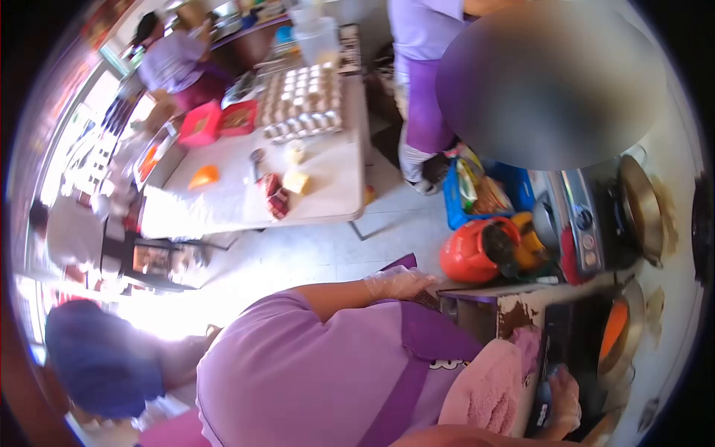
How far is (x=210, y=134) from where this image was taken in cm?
81.8

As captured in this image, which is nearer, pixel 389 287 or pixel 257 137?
pixel 389 287

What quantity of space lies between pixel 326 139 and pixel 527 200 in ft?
3.760

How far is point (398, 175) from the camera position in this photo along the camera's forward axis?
1467 millimetres

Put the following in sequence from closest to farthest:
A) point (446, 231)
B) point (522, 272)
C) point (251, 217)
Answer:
point (251, 217)
point (522, 272)
point (446, 231)

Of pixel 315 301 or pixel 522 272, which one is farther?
pixel 522 272

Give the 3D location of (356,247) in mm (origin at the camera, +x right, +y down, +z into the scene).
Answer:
(-35, 107, 1349)

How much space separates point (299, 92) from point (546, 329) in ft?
3.469

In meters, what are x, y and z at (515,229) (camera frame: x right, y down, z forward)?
(0.618, 0.001, 0.769)

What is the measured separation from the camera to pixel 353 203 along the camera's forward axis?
71.3 cm

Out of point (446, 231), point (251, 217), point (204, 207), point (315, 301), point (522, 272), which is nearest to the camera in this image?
point (315, 301)

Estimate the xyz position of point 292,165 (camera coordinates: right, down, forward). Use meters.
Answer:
(-0.231, -0.214, 0.720)

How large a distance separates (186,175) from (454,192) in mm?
1432

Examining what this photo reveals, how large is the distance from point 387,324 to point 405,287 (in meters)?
0.222

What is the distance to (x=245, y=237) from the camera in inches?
59.93

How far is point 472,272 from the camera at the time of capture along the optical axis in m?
0.928

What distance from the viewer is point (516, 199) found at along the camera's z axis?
110.7 cm

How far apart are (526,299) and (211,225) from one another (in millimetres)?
1086

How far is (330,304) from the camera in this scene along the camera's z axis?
0.413m

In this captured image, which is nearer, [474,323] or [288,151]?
[288,151]

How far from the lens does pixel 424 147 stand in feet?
3.238

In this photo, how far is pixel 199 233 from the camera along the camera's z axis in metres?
0.739

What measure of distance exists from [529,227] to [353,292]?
0.899 m
